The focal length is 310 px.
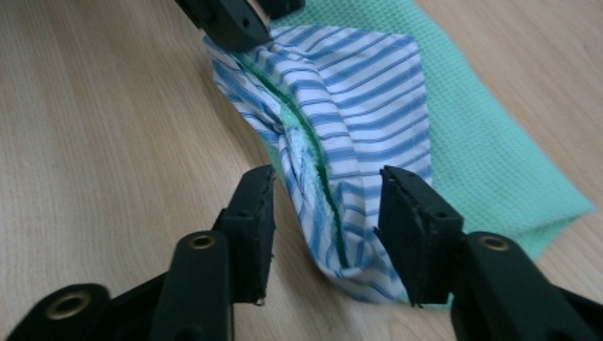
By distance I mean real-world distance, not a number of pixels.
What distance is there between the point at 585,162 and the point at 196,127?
214 millimetres

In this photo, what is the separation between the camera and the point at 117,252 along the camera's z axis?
0.125m

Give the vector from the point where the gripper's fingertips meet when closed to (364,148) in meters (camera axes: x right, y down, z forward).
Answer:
(0.019, -0.016, 0.023)

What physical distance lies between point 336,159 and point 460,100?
9.0cm

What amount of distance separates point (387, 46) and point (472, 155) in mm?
70

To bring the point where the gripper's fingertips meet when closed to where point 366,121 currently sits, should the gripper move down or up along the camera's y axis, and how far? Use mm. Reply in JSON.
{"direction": "up", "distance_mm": 30}

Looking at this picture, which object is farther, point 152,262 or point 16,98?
point 16,98

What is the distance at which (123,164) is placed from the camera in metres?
0.140

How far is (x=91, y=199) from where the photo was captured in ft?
0.432

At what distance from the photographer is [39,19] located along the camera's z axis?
0.541 feet

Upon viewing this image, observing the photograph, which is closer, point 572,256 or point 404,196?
point 404,196

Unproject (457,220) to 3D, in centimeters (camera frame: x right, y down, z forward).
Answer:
(3.5, 1.1, 6.8)

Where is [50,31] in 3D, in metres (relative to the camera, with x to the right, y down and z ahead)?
(-0.133, -0.073, 0.163)

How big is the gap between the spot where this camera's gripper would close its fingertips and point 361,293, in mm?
48

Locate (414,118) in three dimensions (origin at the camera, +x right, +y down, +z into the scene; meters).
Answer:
(0.054, -0.025, 0.148)

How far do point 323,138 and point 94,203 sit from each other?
0.101 meters

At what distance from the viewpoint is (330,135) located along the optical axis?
0.117 meters

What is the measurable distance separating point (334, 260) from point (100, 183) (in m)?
0.107

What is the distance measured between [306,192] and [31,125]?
133 mm

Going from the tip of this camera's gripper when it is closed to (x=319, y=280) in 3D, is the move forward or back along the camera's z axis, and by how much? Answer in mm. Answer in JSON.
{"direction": "forward", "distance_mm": 18}

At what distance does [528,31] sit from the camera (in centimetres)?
21.3

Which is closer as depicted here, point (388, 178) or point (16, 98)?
point (388, 178)

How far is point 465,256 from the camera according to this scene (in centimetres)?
6.5

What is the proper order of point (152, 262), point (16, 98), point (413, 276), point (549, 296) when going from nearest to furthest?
1. point (549, 296)
2. point (413, 276)
3. point (152, 262)
4. point (16, 98)

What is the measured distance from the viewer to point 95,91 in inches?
6.00

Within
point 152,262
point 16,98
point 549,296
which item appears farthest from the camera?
point 16,98

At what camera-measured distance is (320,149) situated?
0.383ft
